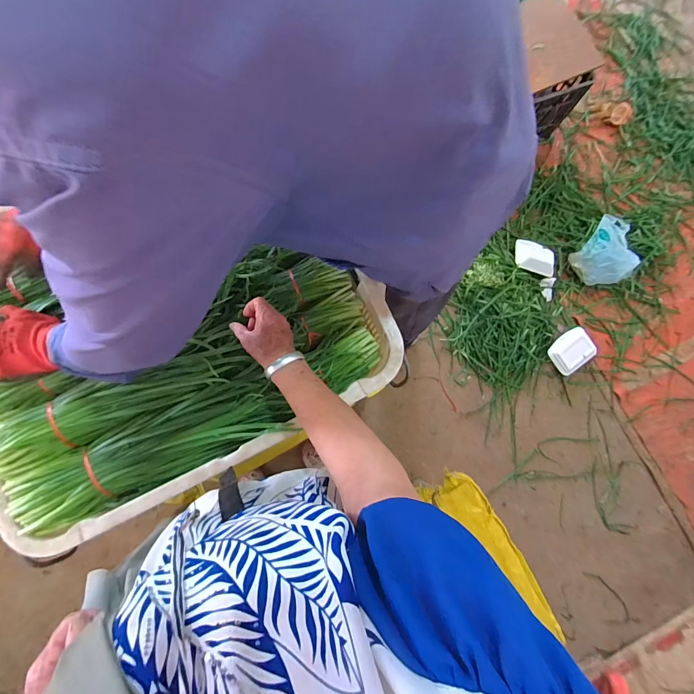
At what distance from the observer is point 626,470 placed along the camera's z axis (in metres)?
1.220

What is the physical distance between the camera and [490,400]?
4.106 feet

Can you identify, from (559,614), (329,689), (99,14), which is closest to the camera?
(99,14)

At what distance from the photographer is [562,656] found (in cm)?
17.3

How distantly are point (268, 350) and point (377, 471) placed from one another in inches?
8.98

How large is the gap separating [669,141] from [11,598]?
2.832 meters

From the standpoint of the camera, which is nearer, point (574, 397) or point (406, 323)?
point (406, 323)

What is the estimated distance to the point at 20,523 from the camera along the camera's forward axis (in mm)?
502

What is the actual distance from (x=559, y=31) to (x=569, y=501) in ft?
5.066

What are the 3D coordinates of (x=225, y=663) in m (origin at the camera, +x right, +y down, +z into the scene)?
(-0.073, 0.190, 0.209)

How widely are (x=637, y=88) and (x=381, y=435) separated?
69.06 inches

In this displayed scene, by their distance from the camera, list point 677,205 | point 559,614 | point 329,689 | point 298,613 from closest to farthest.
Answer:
point 329,689
point 298,613
point 559,614
point 677,205

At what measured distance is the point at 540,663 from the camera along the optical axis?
16.7 cm

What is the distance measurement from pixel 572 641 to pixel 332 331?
52.64 inches

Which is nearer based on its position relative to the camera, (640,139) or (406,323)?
(406,323)

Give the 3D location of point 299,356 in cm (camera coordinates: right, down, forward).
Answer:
(-6.9, 1.4, 50.2)

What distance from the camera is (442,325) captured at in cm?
129.1

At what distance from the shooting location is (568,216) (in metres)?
1.326

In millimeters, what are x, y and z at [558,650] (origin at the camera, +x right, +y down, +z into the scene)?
(106, 152, 175)

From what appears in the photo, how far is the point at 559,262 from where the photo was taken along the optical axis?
1305mm

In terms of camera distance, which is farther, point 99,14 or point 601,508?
point 601,508

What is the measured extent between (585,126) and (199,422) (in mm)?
1793

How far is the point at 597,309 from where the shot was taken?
1.312m
